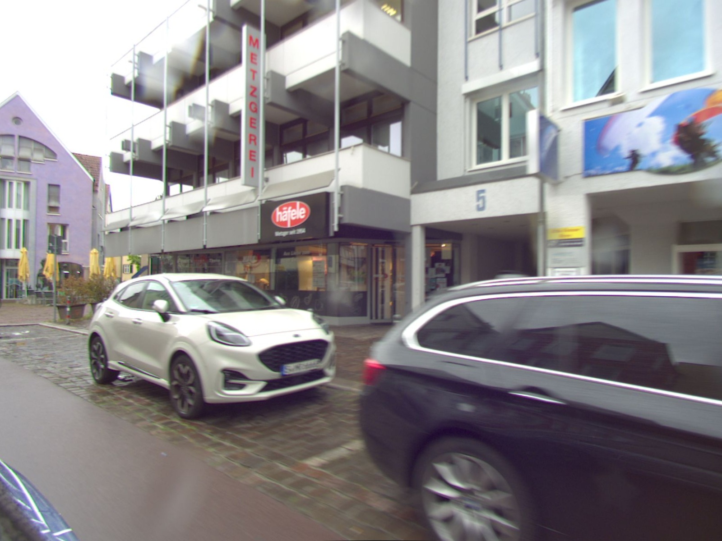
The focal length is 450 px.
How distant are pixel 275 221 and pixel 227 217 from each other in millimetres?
2609

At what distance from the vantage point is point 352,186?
34.0 feet

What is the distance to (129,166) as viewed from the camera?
18.5m

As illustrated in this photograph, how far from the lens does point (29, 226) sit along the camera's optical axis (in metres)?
34.2

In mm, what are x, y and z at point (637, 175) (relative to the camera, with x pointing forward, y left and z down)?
(7031, -4450, -1487)

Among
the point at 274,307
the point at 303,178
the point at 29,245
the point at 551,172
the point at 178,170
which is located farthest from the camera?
the point at 29,245

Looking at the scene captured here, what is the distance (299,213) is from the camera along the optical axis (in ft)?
35.7

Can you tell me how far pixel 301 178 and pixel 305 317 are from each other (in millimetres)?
6585

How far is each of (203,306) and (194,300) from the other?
0.13 m

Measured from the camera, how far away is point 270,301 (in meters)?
6.19

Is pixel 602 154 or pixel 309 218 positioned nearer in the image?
pixel 602 154

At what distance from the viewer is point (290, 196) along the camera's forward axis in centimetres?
1253

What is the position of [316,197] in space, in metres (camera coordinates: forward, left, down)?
(10.43, 1.03, -1.64)

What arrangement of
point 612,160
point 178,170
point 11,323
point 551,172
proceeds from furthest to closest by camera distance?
point 178,170, point 11,323, point 551,172, point 612,160

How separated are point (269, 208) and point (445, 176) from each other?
15.1 feet

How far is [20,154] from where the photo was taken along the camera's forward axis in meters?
34.0

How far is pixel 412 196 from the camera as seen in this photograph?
472 inches

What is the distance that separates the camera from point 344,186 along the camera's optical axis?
10.3 m

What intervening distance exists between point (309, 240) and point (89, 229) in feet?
95.5

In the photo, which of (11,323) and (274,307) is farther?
(11,323)

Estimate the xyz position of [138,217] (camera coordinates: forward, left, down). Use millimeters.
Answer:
(18047, 8686, -2005)

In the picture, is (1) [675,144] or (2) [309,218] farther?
(2) [309,218]

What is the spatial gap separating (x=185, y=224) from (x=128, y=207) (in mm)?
7000
